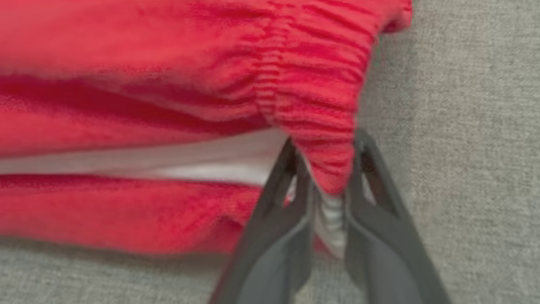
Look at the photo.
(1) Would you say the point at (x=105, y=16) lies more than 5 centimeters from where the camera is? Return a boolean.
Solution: true
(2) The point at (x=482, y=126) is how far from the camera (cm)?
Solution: about 13.0 centimeters
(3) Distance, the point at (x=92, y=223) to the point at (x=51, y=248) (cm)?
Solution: about 1.9 centimeters
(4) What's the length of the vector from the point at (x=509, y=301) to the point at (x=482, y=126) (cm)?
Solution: about 4.6 centimeters
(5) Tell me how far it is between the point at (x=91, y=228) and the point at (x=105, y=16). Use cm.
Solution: about 5.4 centimeters
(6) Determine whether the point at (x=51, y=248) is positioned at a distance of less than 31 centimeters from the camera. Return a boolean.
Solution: true
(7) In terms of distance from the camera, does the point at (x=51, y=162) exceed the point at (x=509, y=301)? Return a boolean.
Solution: true
